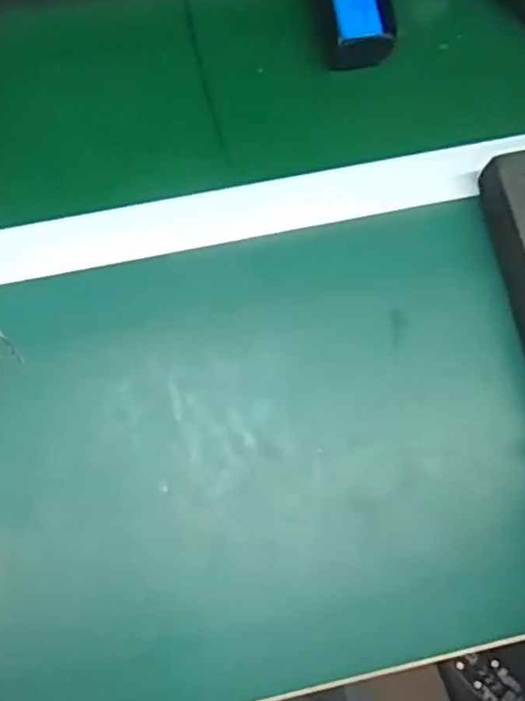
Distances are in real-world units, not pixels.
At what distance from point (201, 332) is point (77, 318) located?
3.36 inches

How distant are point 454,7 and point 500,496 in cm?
41.7

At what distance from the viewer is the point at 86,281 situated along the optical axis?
39.2 cm

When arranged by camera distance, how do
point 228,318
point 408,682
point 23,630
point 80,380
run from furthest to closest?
point 408,682
point 228,318
point 80,380
point 23,630

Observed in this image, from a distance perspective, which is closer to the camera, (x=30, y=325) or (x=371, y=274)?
(x=30, y=325)

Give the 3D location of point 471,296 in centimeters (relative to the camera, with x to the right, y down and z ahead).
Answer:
(13.6, -3.0, 44.1)

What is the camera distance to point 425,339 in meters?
0.43

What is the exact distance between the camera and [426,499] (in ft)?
1.29

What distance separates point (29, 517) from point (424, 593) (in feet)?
0.84

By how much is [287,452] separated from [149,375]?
105mm

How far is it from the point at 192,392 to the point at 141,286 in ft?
0.27

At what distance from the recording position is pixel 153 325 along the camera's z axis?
0.40 metres

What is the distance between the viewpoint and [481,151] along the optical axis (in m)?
0.48

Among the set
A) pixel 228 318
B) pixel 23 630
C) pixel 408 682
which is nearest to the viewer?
pixel 23 630

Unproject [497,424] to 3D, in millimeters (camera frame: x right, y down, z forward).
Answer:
(151, 55, 417)

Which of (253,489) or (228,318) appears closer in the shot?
(253,489)

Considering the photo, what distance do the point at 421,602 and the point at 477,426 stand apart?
12.2cm

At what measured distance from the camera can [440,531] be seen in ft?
1.27

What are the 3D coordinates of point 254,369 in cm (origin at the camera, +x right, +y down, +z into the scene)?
(-0.9, 1.6, 40.0)

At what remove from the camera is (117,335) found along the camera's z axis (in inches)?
15.30

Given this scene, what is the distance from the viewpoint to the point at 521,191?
44.8 centimetres

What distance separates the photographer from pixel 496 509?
0.40 metres

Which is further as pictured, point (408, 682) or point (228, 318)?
point (408, 682)
